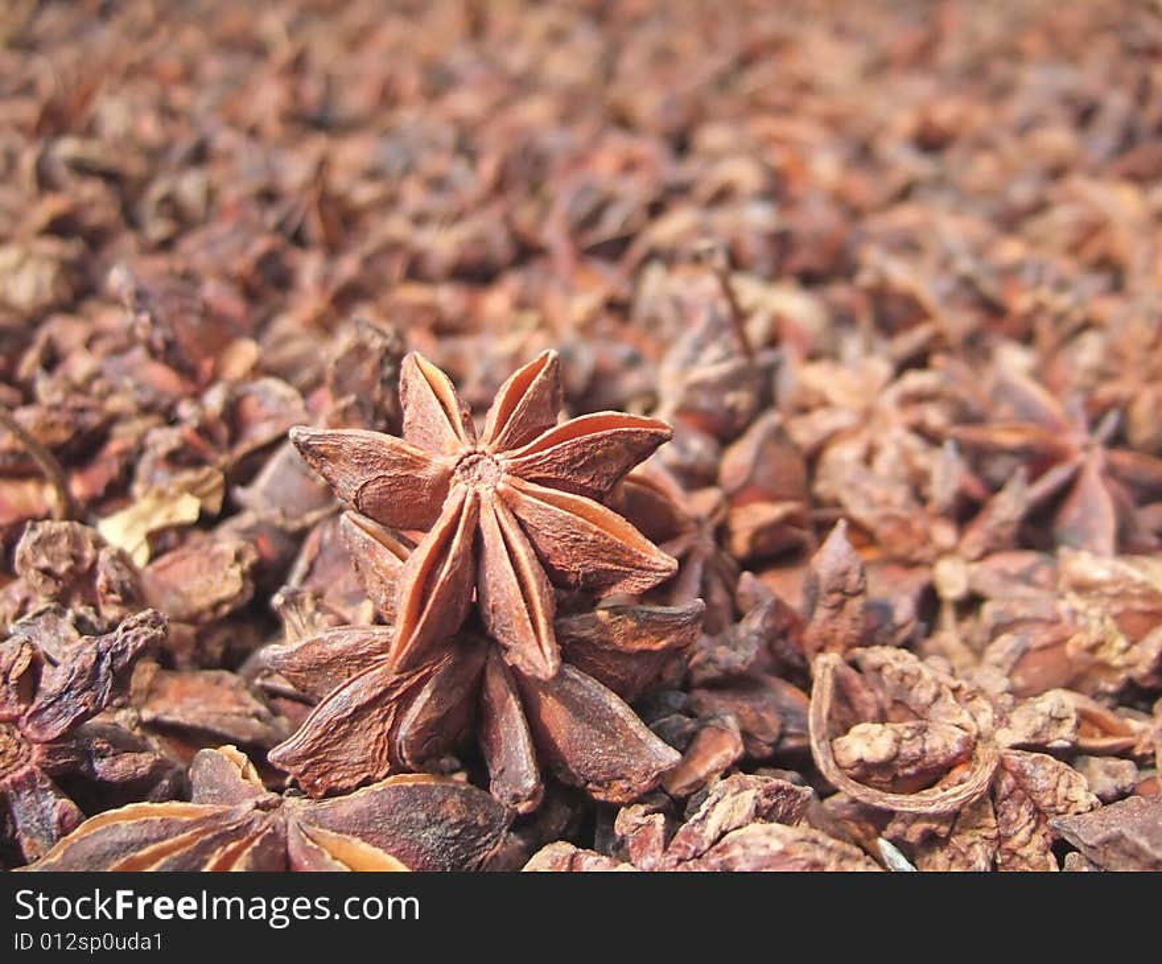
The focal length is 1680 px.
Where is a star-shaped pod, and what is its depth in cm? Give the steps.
Position in the image: (289, 829)
Edges: (36, 865), (507, 822)
Size in the image = sqrt((507 - 36)**2 + (865 - 822)**2) = 473 px
Actual size ~ 3.0 cm
Depth = focal length * actual size / size in the image = 1680 * 3.0 / 473 = 10.7 cm
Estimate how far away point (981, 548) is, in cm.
13.8
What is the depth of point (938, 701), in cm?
11.8
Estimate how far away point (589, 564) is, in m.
0.111
